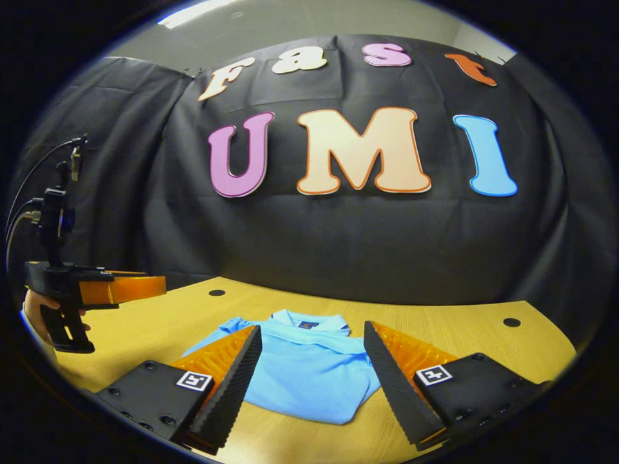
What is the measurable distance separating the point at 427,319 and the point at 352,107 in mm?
702

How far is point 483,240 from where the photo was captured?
0.401m

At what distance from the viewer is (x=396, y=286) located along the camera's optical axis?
50.0cm

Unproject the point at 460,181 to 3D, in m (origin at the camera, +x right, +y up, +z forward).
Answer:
(0.395, 0.155, 0.421)

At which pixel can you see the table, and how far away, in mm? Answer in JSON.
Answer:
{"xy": [454, 321], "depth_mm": 354}

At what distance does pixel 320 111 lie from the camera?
21.26 inches

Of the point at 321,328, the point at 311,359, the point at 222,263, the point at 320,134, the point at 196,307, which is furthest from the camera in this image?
the point at 222,263

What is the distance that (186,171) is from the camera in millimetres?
681

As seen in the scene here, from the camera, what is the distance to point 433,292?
464 mm

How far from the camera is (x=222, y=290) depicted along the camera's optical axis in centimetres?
59.5

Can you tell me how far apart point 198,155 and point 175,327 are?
26.41 inches

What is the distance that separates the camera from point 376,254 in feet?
1.674

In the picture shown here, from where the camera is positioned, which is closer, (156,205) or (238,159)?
(238,159)

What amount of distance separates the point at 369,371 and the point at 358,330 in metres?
0.137

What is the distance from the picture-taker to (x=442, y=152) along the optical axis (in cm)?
43.5

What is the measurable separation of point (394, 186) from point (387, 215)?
8.8 centimetres

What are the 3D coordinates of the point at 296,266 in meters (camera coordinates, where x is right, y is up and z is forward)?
(-0.037, -0.113, 0.590)

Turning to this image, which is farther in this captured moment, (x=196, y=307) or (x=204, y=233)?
(x=204, y=233)
